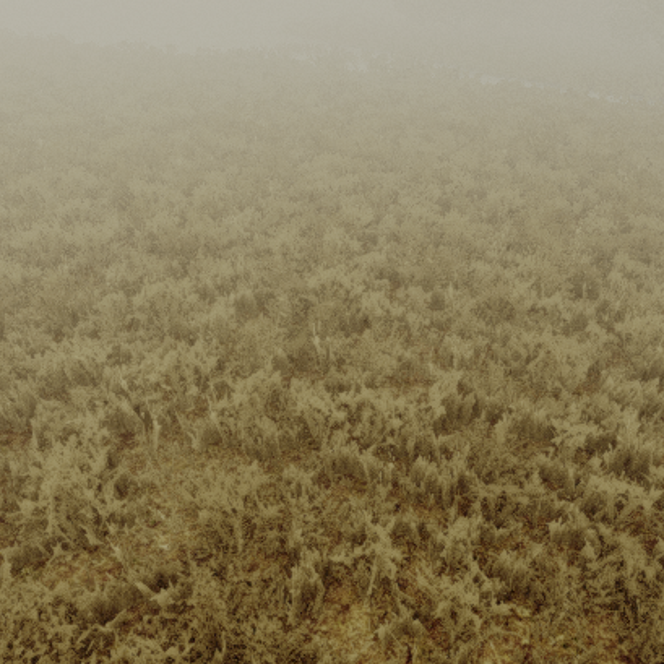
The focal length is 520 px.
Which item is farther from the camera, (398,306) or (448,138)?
(448,138)

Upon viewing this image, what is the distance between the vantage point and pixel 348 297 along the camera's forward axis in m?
6.70

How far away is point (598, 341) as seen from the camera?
19.0 feet

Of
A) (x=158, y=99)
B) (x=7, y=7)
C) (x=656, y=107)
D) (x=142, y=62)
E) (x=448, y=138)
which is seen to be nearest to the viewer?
(x=448, y=138)

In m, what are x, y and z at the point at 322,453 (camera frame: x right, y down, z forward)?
(-0.05, 0.97, 4.25)

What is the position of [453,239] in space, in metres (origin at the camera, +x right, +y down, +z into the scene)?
(1.88, -1.42, 7.66)

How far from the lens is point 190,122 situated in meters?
13.8

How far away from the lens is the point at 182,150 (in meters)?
11.3

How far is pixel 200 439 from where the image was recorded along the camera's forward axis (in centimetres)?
470

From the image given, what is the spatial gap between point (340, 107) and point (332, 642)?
44.9ft

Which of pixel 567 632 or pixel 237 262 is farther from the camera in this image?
pixel 237 262

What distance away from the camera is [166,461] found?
15.4ft

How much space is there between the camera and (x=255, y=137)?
12244mm

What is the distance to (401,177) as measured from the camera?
1071 centimetres

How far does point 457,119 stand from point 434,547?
1297cm

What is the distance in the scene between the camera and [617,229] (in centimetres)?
816

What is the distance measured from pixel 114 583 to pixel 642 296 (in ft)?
19.5

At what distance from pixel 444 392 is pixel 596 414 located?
159 cm

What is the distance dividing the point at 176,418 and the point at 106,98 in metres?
14.2

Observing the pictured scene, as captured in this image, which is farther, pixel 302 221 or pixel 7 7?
pixel 7 7

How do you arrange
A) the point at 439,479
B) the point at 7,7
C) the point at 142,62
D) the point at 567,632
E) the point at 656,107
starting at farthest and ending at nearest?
the point at 7,7 > the point at 142,62 > the point at 656,107 > the point at 439,479 > the point at 567,632

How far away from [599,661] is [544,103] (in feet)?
60.9
